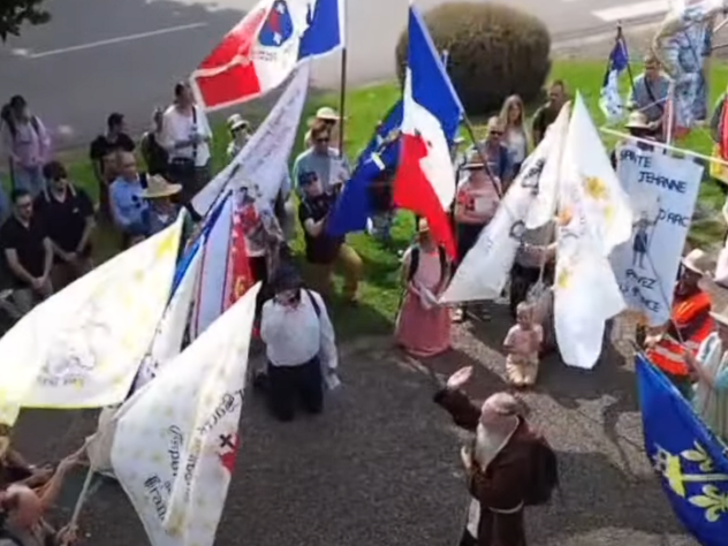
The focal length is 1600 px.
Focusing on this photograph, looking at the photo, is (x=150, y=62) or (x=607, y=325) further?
(x=150, y=62)

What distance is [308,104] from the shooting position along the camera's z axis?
18.4m

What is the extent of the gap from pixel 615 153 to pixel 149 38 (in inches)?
417

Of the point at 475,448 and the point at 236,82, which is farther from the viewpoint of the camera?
the point at 236,82

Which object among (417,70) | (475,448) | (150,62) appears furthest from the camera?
(150,62)

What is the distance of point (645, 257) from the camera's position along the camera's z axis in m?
11.1

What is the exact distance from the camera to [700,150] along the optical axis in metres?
16.9

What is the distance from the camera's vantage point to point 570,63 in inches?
792

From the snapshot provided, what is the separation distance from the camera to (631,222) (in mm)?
10806

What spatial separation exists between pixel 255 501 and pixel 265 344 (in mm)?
1624

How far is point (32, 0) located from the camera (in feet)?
42.6

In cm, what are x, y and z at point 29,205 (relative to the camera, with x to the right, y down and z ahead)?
(-256, -52, 1213)

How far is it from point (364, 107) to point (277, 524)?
29.0ft

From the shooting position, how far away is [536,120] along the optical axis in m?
14.4

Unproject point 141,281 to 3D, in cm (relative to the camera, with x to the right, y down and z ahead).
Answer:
(-126, 5, 898)

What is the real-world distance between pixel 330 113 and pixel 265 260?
1.89 meters

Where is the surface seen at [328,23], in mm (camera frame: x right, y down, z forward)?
(-282, -1999, 12811)

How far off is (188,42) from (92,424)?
10328 mm

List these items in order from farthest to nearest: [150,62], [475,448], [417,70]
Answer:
[150,62], [417,70], [475,448]

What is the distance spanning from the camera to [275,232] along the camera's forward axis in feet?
40.5

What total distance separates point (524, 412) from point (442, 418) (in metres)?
2.45

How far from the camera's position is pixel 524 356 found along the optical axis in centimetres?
1205
